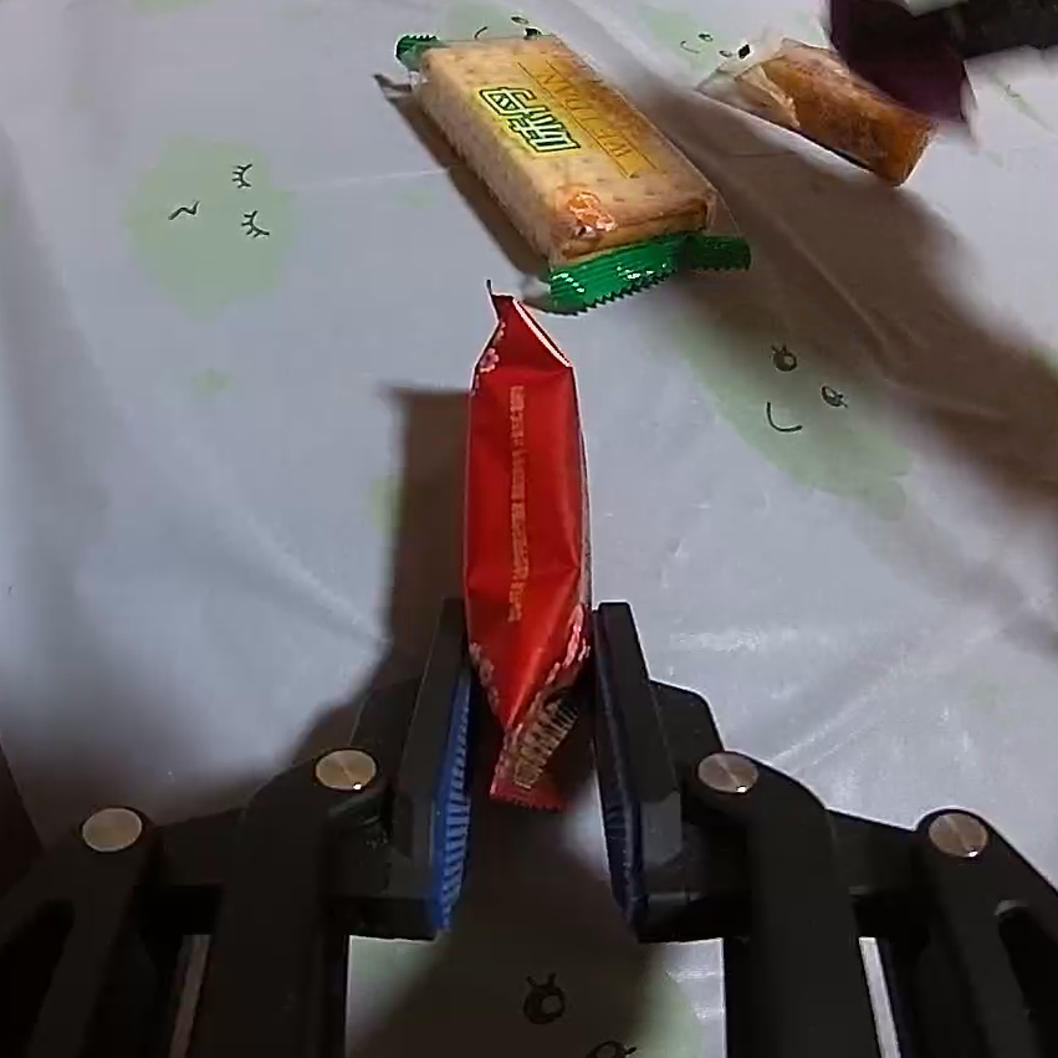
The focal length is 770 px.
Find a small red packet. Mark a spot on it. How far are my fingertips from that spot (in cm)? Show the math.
Where the fingertips would meet: pixel (531, 619), depth ≈ 13.1 cm
Small red packet: pixel (526, 560), depth ≈ 10.9 cm
Forward = object depth − fingertip depth = 10.9 − 13.1 = -2.2 cm
Right of the fingertips ≈ -0.1 cm
Down from the fingertips ≈ -1.5 cm
Straight-line distance = √(forward² + right² + down²) = √((-2.2)² + (-0.1)² + (-1.5)²) = 2.7 cm
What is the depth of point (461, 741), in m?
0.09
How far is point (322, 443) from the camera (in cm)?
14.4
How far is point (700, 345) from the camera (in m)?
0.18
